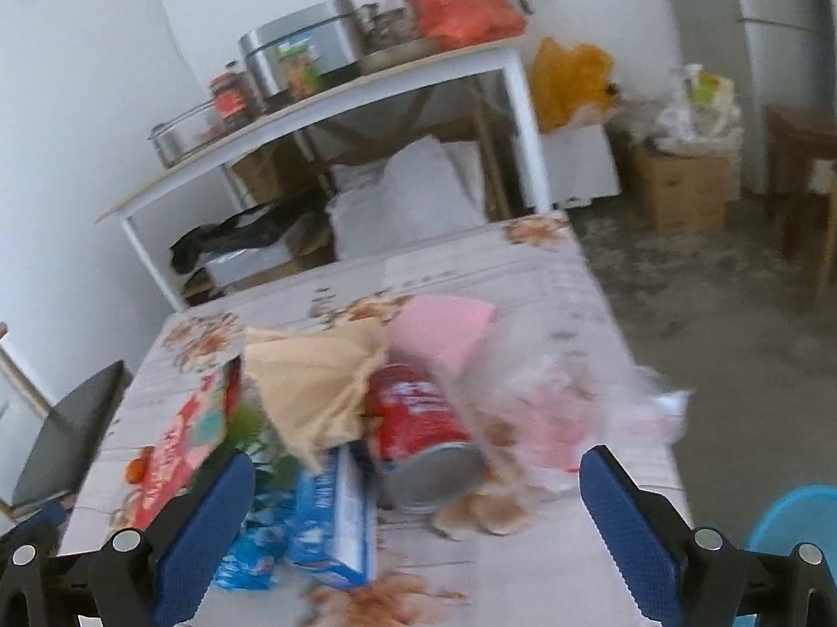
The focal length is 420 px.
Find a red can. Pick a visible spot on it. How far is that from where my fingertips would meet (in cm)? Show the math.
Where the fingertips would meet: at (423, 457), depth ≈ 12.9 cm
Red can: at (428, 459), depth ≈ 25.7 cm
Ahead = object depth - fingertip depth = 25.7 - 12.9 = 12.8 cm
Right of the fingertips ≈ 0.4 cm
Down from the fingertips ≈ 3.7 cm
Total distance = √(ahead² + right² + down²) = √(12.8² + 0.4² + 3.7²) = 13.3 cm
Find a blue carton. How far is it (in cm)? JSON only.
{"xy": [335, 520], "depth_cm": 23.4}
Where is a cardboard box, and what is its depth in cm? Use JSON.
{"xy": [683, 195], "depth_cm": 106.3}
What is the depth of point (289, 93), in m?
0.68
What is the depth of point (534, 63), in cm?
117.4
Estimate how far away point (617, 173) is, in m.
1.36
